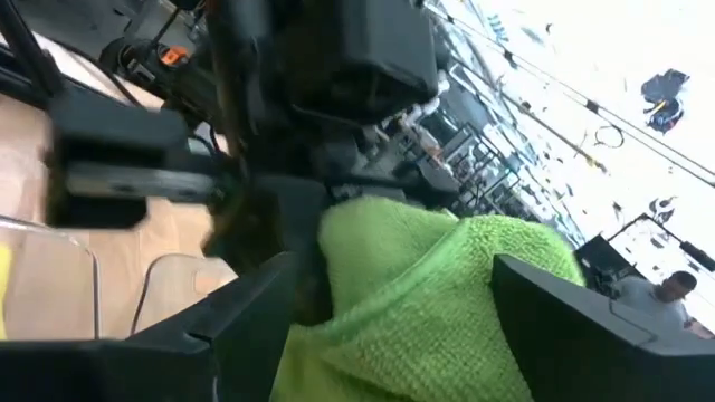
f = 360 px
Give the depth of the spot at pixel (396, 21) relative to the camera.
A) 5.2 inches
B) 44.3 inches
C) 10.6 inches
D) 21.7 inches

A) 5.2 inches

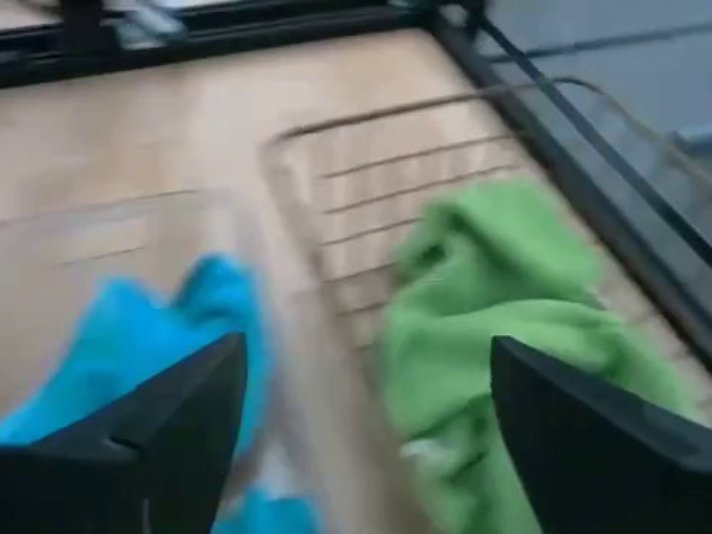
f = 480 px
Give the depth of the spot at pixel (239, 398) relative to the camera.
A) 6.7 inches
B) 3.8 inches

B) 3.8 inches

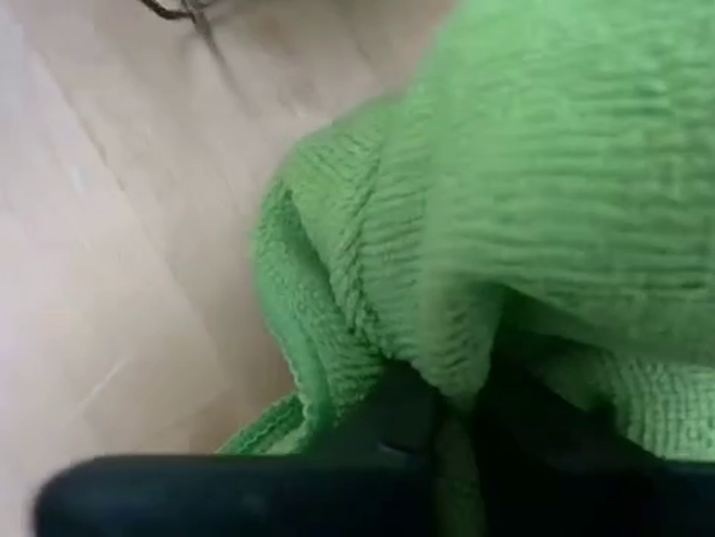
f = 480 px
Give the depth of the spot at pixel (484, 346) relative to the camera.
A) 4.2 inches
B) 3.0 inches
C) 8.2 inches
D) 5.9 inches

B) 3.0 inches

